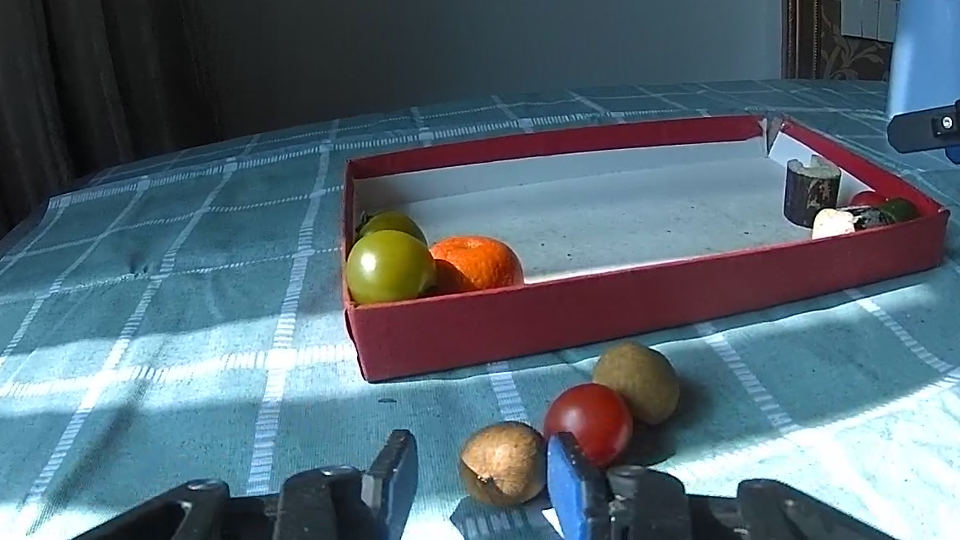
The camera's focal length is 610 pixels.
Question: If this image were a map with north pointing down, which of the green tomato @ (388, 266) or the jug would lie further north?
Answer: the green tomato

Question: Suppose an object were set at the exact midpoint of the jug and the green tomato @ (388, 266). Would it show up left of the jug in the image?
Answer: yes

Question: Considering only the jug and the green tomato @ (388, 266), is the green tomato @ (388, 266) in the foreground or the background?
Answer: the foreground

Question: If someone looked at this image through the back of the sheet, on which side of the orange @ (469, 262) would they see the jug, left or right?
Answer: left

Question: By the rule that equal-sized things look smaller with distance, which of two equal-sized objects at these positions would seem smallest, the jug or the green tomato @ (388, 266)?
Answer: the jug

